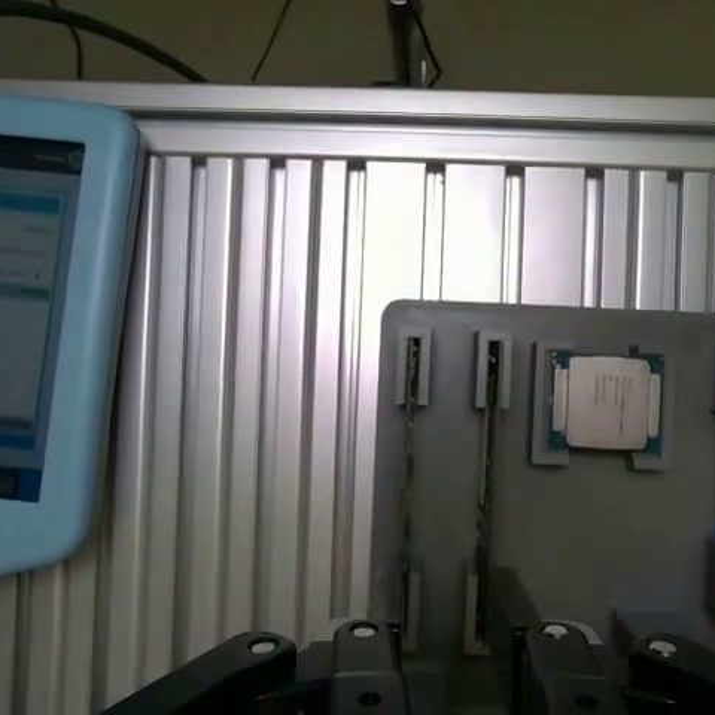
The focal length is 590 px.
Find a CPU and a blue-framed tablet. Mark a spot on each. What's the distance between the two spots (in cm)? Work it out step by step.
CPU: pixel (607, 404), depth ≈ 26.8 cm
Blue-framed tablet: pixel (0, 298), depth ≈ 26.5 cm
Offset in the image plane ≈ 28.2 cm
Depth offset = 26.8 - 26.5 = 0.3 cm
Total distance = √(offset in the image plane² + depth offset²) = √(28.2² + 0.3²) = 28.2 cm
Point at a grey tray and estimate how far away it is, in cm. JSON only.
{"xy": [598, 535], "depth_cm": 28.1}
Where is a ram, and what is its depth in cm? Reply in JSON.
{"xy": [487, 475], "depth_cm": 27.7}
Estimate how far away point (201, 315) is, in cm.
29.5
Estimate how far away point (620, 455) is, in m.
0.281
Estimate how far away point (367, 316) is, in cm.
29.2
